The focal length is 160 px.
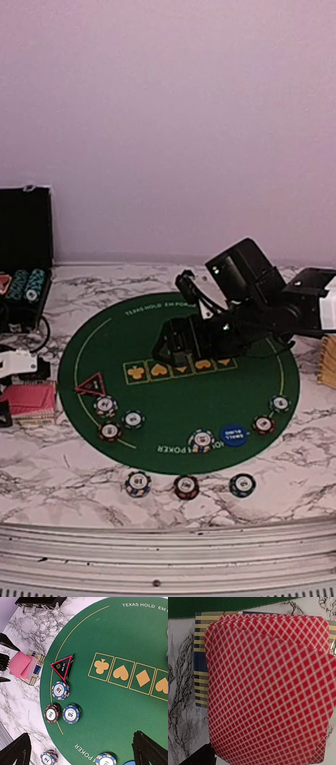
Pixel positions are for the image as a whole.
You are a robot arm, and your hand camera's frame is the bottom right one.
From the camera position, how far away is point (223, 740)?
0.090 m

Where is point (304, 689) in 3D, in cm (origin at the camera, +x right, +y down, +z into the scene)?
(2.0, 0.4, 5.8)

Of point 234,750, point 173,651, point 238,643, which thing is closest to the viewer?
point 238,643

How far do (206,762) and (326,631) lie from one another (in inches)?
4.03

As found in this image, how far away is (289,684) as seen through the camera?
6.0cm

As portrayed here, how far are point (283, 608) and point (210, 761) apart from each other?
0.377 feet

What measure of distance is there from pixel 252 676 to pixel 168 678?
3.97 inches

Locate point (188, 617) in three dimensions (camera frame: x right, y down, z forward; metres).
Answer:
(-0.052, -0.049, 0.111)

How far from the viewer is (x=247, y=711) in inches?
2.93

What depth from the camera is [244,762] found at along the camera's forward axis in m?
0.088

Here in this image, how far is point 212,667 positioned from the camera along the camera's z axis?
0.078 m

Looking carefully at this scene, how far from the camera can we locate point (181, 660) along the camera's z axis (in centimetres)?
12.4

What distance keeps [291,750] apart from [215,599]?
0.360ft

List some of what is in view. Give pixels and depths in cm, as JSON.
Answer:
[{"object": "red-backed playing cards", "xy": [270, 693], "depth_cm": 6.6}]

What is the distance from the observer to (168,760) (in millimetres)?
167

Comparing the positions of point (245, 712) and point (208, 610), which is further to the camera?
point (208, 610)

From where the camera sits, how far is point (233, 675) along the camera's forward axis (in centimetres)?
7.2

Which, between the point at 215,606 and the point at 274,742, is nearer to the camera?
the point at 274,742
